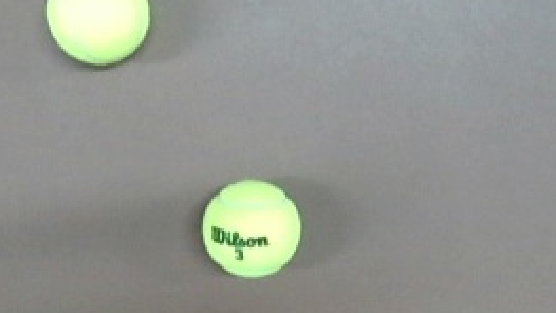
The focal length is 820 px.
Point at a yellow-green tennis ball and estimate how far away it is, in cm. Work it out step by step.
Location: (96, 5)
Endpoints: (47, 12), (149, 12)
Size in the image = 149 - 47 = 102 px
True size ≈ 6.6 cm
Distance from the camera = focal length × true size / size in the image = 820 × 6.6 / 102 = 53.1 cm
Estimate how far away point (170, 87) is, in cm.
59.7
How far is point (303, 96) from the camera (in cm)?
59.7
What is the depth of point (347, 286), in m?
0.623
